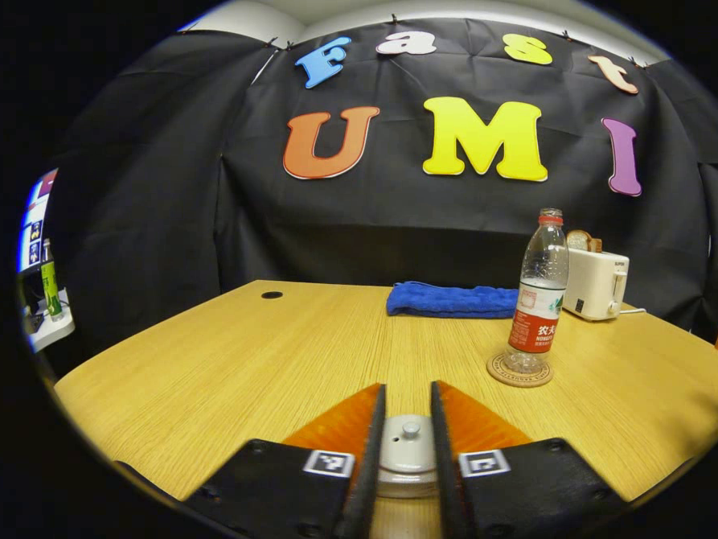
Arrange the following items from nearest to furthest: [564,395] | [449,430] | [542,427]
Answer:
[449,430] → [542,427] → [564,395]

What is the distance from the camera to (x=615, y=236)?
0.442m

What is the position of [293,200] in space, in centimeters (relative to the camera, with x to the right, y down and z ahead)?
(-20.6, -23.3, 73.8)

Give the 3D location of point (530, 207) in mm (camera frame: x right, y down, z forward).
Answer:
(424, -189, 528)

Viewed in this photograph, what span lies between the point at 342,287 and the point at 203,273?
1.735ft

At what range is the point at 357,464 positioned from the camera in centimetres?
6.1

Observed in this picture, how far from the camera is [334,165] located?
0.698 meters

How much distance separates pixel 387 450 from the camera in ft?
0.259

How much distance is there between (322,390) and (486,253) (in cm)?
53.1

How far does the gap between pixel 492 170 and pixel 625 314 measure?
1.813 ft

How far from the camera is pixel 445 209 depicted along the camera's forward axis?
604 millimetres

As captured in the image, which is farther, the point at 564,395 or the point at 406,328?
the point at 406,328

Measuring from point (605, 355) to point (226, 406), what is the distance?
49.8 centimetres

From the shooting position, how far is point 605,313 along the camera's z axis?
324 millimetres

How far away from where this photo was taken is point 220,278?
0.845 meters

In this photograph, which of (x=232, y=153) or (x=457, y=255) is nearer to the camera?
(x=457, y=255)

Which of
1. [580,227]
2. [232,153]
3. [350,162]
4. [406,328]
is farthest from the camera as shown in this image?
[232,153]

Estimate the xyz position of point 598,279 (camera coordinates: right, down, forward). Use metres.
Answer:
(0.445, 0.016, 0.326)

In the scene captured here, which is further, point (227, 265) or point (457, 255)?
point (227, 265)

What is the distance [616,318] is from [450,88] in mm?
853

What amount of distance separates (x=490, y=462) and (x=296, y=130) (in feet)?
3.118

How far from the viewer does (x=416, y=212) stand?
0.628 m

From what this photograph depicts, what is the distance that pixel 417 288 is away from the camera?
55.0 cm
